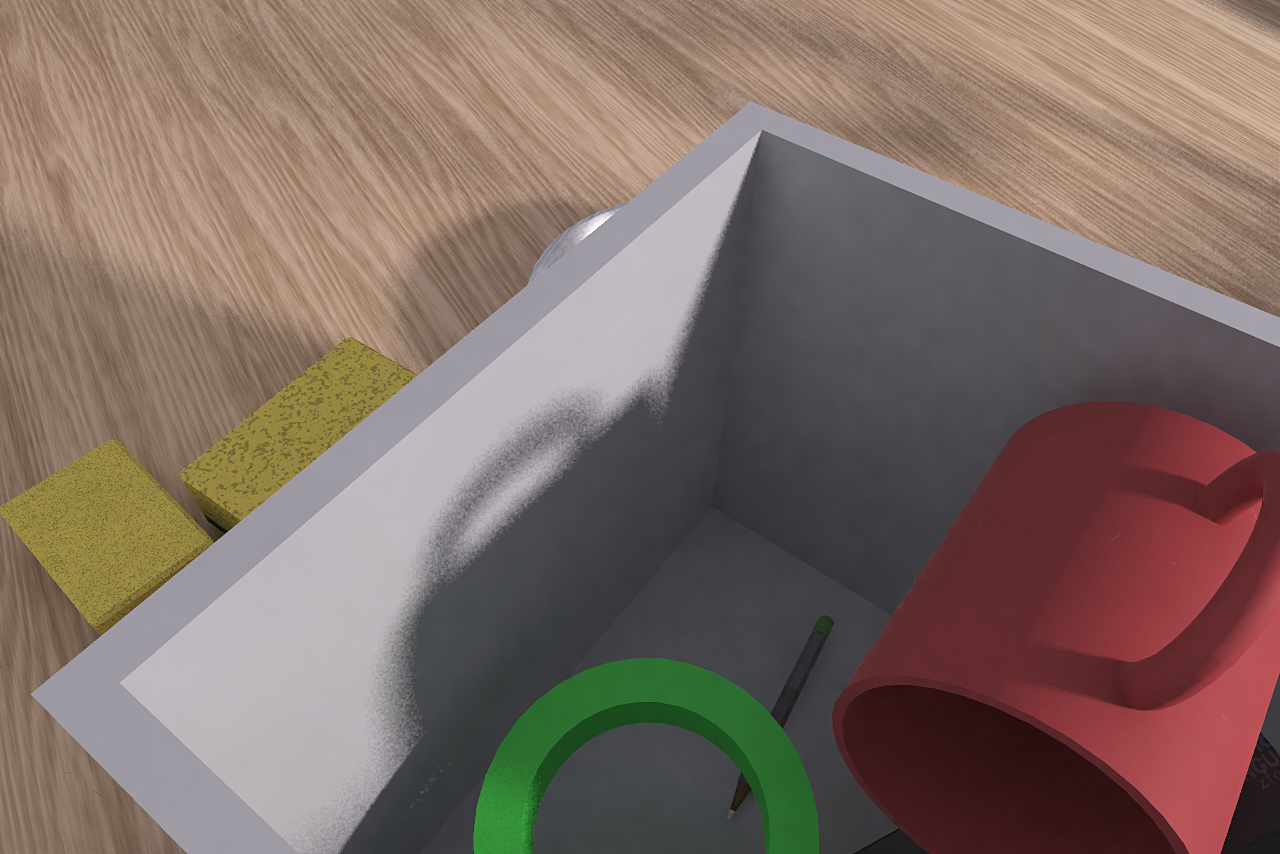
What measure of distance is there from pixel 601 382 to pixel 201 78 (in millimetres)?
586

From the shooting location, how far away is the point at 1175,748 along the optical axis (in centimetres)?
19.2

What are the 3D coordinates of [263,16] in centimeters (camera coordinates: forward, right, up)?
(77.6, -31.1, 33.9)

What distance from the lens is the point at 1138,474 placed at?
9.21 inches

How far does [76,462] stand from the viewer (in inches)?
17.56

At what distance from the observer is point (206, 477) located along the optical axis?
1.427 ft

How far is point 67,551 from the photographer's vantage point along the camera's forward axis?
1.363ft

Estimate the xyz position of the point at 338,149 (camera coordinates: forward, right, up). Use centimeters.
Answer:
(66.3, -21.3, 19.6)

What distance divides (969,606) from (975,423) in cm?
12.6

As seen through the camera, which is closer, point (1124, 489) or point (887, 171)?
point (1124, 489)

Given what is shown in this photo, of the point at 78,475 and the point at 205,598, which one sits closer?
the point at 205,598

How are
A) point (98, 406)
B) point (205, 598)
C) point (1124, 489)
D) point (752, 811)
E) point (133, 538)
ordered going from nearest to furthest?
point (205, 598) < point (1124, 489) < point (752, 811) < point (133, 538) < point (98, 406)

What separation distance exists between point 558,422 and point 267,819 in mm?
136

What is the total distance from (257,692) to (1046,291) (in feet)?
0.79

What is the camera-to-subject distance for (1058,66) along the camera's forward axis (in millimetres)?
747

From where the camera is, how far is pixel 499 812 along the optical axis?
291 mm

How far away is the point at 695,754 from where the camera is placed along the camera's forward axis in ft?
1.29
